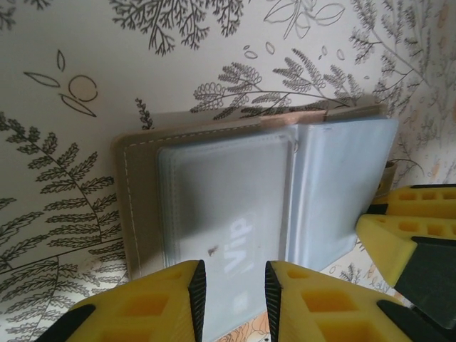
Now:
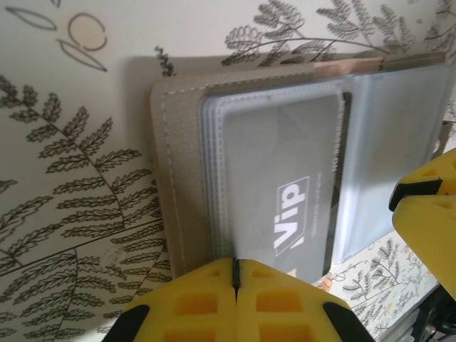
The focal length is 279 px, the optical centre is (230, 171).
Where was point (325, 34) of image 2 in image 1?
[281, 88]
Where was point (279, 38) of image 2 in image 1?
[240, 91]
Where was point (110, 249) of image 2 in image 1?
[87, 259]
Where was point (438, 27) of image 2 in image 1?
[385, 82]
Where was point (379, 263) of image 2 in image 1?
hidden
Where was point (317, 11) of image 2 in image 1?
[273, 71]
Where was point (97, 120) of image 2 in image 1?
[85, 153]
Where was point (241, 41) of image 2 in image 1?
[207, 94]
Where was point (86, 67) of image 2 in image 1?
[80, 113]
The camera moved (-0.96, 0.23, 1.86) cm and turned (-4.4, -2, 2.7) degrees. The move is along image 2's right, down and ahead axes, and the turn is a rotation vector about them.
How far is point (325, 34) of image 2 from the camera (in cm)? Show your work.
Match in image 1: (281, 88)
Lens distortion: small
Without the rotation = (281, 88) rotated by (4.4, 2, -2.7) degrees = (288, 61)
Shift in x = 288 − 325 = -37 px
Pixels from centre = 288 − 230 = 58 px
Depth = (focal length × move right − pixels from centre × move ahead) / shift = (279 × (-0.96) − 58 × 1.86) / (-37) = (-267.84 − 107.88) / (-37) = -375.72 / (-37) = 10.2 cm
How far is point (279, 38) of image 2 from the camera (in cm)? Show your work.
Match in image 1: (240, 91)
Lens distortion: small
Without the rotation = (240, 91) rotated by (4.4, 2, -2.7) degrees = (246, 66)
Shift in x = 246 − 279 = -33 px
Pixels from centre = 246 − 230 = 16 px
Depth = (focal length × move right − pixels from centre × move ahead) / shift = (279 × (-0.96) − 16 × 1.86) / (-33) = (-267.84 − 29.76) / (-33) = -297.6 / (-33) = 9.0 cm
